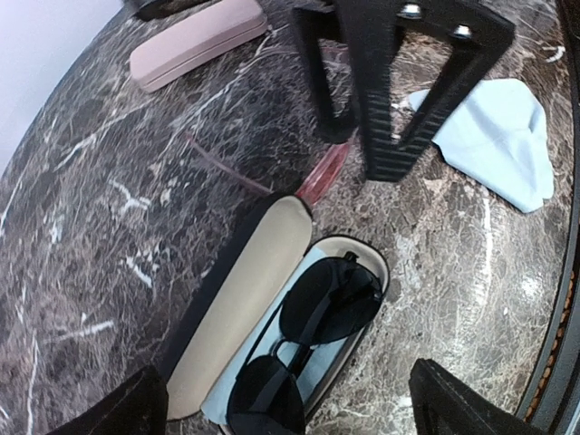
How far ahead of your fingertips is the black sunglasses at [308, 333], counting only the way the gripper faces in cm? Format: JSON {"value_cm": 7.1}
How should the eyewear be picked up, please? Please lift it gently by the frame, avoiding touching or scratching the lenses.
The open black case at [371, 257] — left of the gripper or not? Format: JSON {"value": false}
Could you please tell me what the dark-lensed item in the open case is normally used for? Shielding eyes from sunlight.
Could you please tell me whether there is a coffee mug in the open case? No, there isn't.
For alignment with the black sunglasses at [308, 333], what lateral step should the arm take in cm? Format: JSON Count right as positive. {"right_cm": 1.3}
